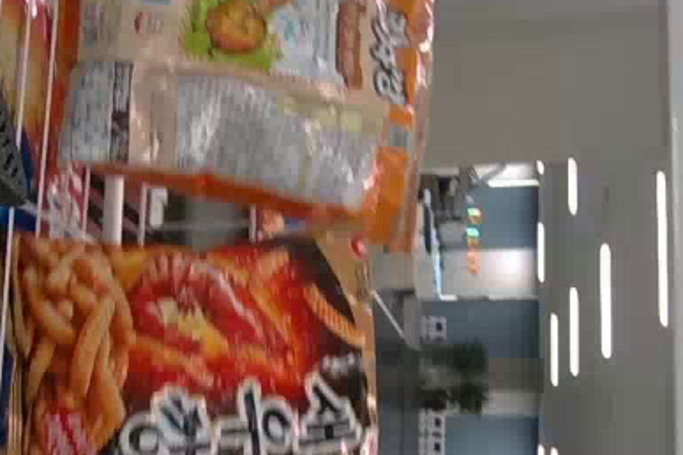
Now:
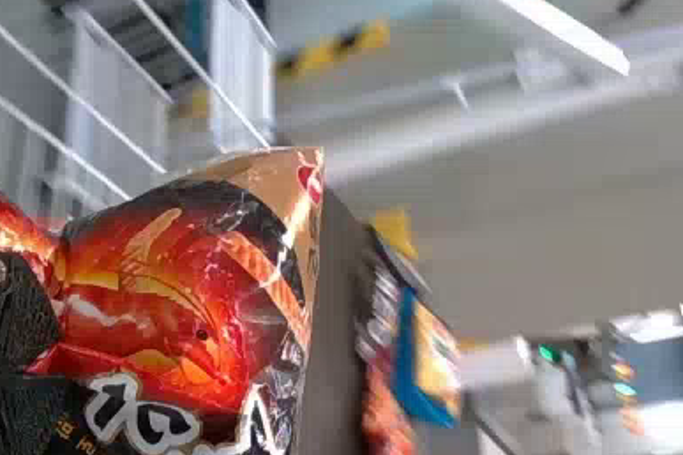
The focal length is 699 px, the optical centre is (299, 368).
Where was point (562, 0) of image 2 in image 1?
out of view
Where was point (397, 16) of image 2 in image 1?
out of view
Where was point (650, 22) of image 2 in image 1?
out of view
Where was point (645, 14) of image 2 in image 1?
out of view
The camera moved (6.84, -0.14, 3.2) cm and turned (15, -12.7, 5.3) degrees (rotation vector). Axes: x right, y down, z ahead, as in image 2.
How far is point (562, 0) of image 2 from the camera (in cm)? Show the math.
In image 1: out of view, so can't triangulate
Estimated depth: about 164.8 cm
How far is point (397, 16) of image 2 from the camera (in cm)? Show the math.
In image 1: out of view, so can't triangulate
Estimated depth: about 186.8 cm
